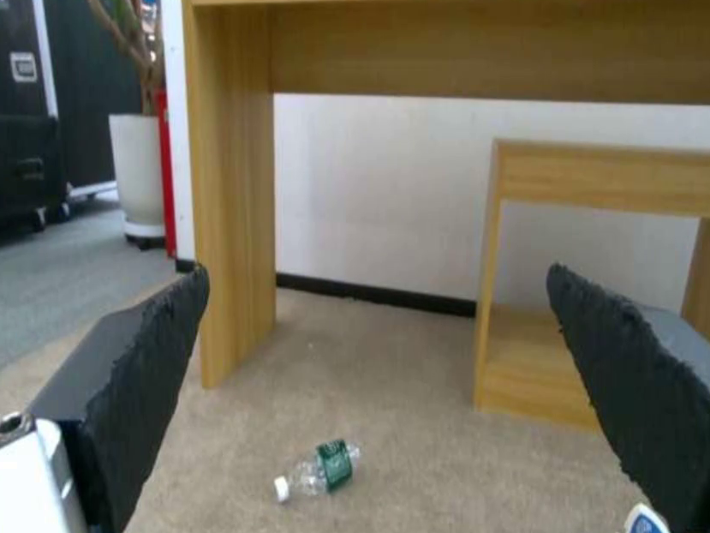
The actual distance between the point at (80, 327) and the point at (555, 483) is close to 1391 mm.
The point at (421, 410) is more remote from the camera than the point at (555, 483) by 198 mm.
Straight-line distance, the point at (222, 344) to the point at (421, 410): 528 mm.
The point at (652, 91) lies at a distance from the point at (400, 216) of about 751 mm.
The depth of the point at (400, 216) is 1486 mm.
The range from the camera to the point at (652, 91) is 997 mm.
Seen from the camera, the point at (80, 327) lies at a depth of 1317 mm.
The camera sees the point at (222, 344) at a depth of 1081 mm.
